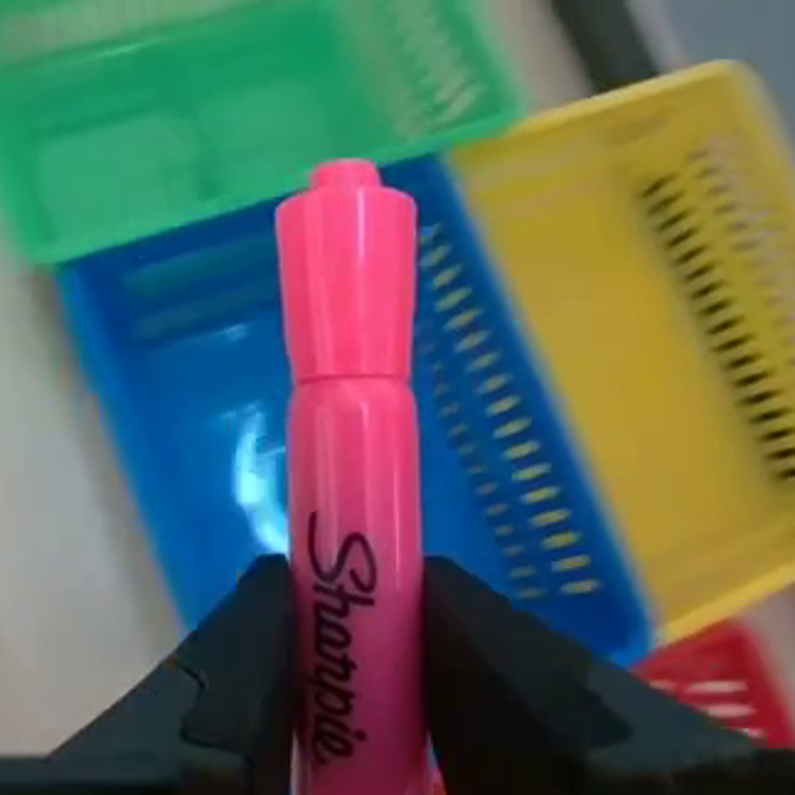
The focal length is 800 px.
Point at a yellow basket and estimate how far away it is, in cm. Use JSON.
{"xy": [759, 441], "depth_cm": 28.2}
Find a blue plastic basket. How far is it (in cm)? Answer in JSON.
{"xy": [168, 296], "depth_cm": 24.0}
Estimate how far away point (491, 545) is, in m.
0.26
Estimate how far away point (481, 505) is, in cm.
26.0
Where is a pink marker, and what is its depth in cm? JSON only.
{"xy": [350, 222], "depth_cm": 9.7}
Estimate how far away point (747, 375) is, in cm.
27.9
